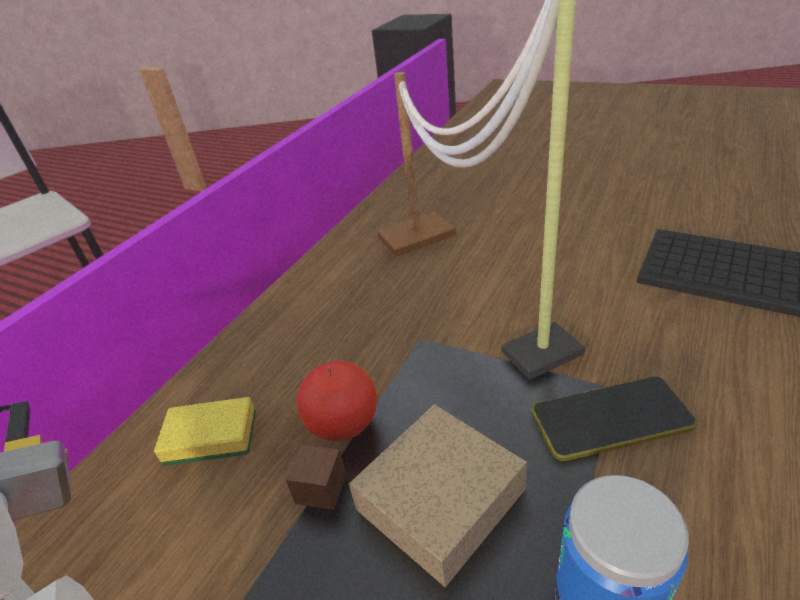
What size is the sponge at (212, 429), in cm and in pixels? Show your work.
True size ~ 9.9 cm
Edge pixels: (158, 438), (253, 424)
Apparent size = sqrt((253 - 158)**2 + (438 - 424)**2) = 96 px
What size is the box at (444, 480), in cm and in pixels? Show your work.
True size ~ 12.4 cm
Edge pixels: (392, 540), (484, 435)
Apparent size = sqrt((484 - 392)**2 + (540 - 435)**2) = 140 px
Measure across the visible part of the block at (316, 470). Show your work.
True size ~ 5.4 cm
Edge pixels: (311, 505), (320, 447)
Apparent size = sqrt((320 - 311)**2 + (505 - 447)**2) = 59 px
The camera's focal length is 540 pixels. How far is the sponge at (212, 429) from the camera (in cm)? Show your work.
Distance = focal length * true size / apparent size = 540 * 9.9 / 96 = 55.7 cm
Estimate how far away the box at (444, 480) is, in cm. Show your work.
Distance = focal length * true size / apparent size = 540 * 12.4 / 140 = 47.8 cm
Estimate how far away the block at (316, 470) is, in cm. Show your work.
Distance = focal length * true size / apparent size = 540 * 5.4 / 59 = 49.4 cm
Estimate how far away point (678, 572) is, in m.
0.333
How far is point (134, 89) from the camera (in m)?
3.658
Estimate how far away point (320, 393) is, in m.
0.535
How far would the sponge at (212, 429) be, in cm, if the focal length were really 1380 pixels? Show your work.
Distance = focal length * true size / apparent size = 1380 * 9.9 / 96 = 142.3 cm
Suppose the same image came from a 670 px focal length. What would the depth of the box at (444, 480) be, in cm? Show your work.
Distance = focal length * true size / apparent size = 670 * 12.4 / 140 = 59.3 cm
